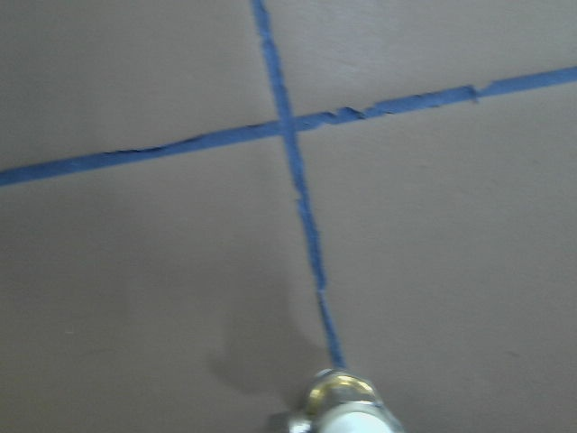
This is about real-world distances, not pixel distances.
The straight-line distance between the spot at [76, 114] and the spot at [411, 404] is 27.7 centimeters.
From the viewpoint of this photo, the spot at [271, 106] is 27.0 centimeters away.
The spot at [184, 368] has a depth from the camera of 25.4 centimeters.
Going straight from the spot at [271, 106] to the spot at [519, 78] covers 16.6 centimeters.
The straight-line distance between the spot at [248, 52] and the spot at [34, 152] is 15.0 centimeters.
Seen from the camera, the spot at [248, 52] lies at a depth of 27.4 centimeters.
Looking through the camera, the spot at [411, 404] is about 25.5 centimeters away.
